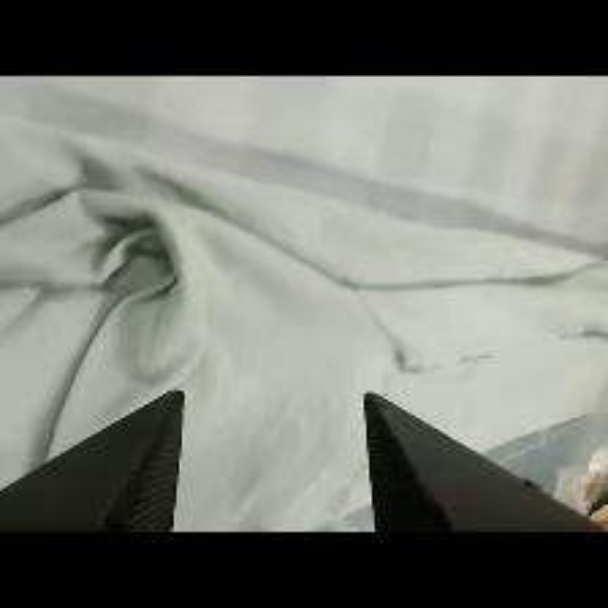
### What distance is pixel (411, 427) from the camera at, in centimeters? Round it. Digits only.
10

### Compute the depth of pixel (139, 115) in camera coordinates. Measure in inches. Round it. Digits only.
8

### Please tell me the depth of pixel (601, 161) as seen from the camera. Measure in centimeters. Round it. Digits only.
46

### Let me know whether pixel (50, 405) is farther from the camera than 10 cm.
Yes.

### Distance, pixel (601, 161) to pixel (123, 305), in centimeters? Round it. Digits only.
38

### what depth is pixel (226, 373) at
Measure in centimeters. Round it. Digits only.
27

